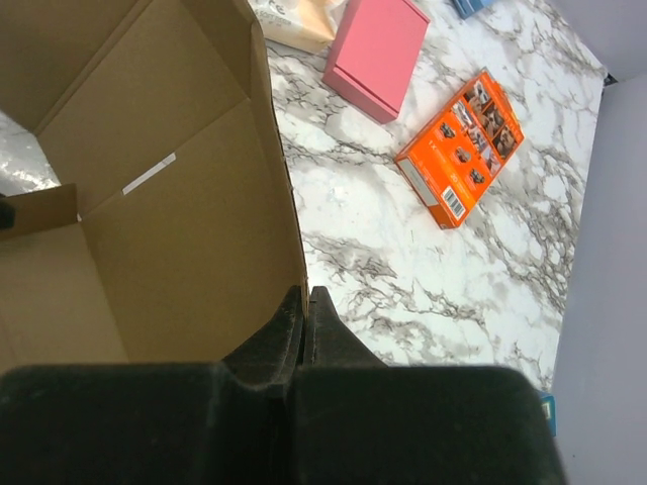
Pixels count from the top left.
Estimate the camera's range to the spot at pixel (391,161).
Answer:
About 41.6 cm from the camera.
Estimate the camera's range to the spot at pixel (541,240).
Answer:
About 53.4 cm from the camera.
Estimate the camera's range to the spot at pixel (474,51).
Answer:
About 49.7 cm from the camera.
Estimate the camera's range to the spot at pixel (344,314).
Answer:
About 37.4 cm from the camera.
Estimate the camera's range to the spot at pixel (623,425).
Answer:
About 47.3 cm from the camera.
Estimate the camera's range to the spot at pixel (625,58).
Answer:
About 64.4 cm from the camera.
